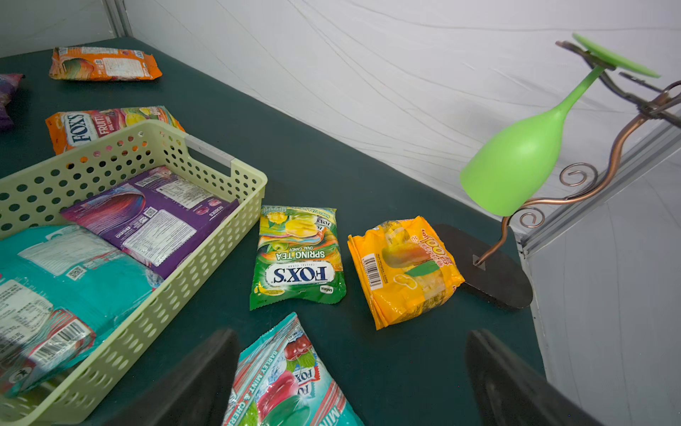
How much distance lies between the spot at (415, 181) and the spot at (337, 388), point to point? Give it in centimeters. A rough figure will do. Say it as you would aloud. Forty-nine centimetres
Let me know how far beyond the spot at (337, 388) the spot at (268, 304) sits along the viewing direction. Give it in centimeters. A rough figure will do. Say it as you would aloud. Five centimetres
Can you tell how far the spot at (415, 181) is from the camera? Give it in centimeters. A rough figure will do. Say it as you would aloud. Sixty-four centimetres
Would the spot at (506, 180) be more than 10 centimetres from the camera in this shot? Yes
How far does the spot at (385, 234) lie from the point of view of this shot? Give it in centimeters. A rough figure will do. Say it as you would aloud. Forty-one centimetres
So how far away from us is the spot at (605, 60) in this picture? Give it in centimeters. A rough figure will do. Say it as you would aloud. Twenty-two centimetres
